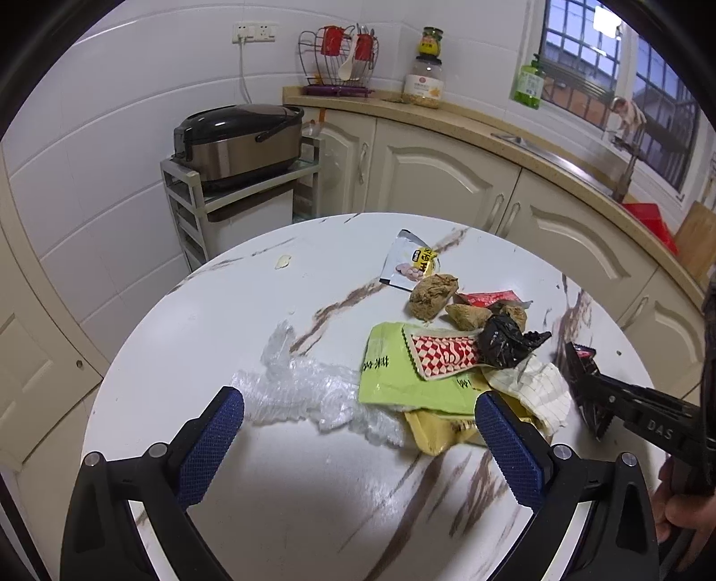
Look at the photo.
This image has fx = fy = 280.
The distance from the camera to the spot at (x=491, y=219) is 67 centimeters.
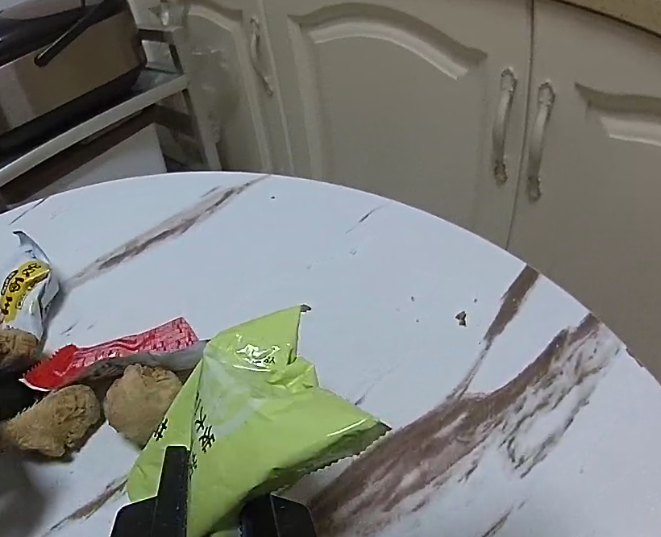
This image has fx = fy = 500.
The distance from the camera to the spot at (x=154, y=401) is 15 centimeters.
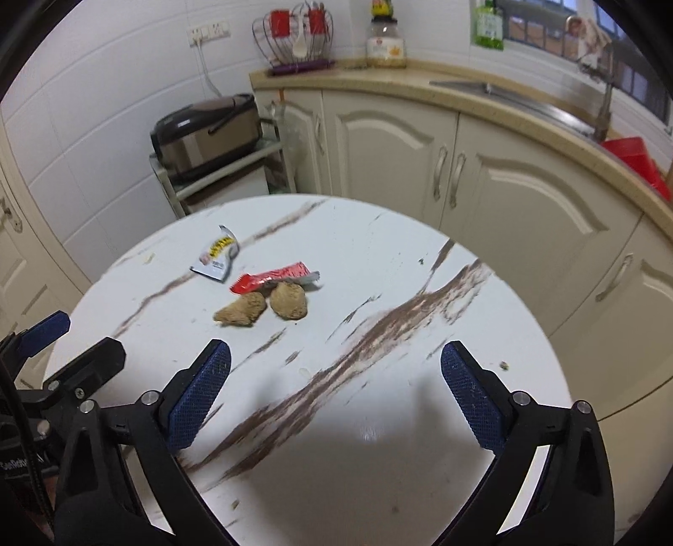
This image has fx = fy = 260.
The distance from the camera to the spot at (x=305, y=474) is 12 centimeters.
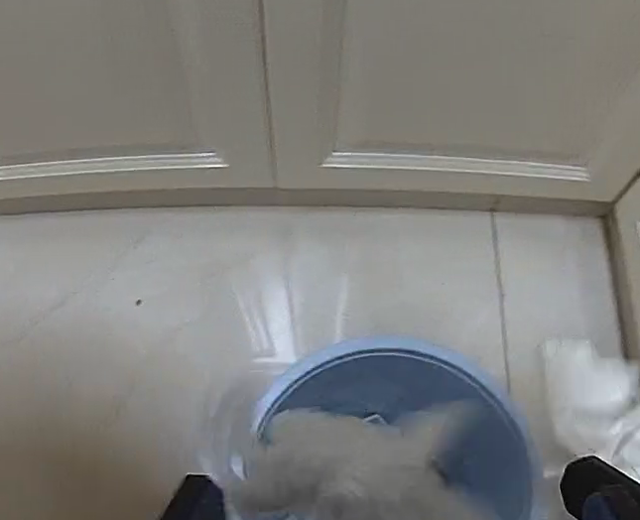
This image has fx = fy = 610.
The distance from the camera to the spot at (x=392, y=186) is 75 centimeters.
